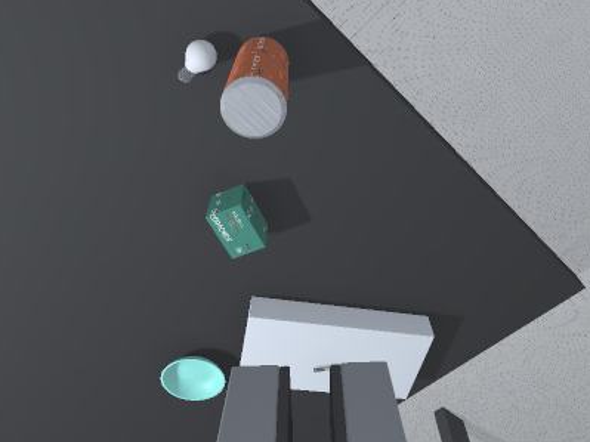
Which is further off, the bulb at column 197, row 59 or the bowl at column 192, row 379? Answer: the bowl
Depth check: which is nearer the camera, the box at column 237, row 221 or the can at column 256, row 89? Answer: the can
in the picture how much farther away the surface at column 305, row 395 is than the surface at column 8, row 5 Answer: about 13.5 inches
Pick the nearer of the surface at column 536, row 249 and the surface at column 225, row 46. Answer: the surface at column 225, row 46
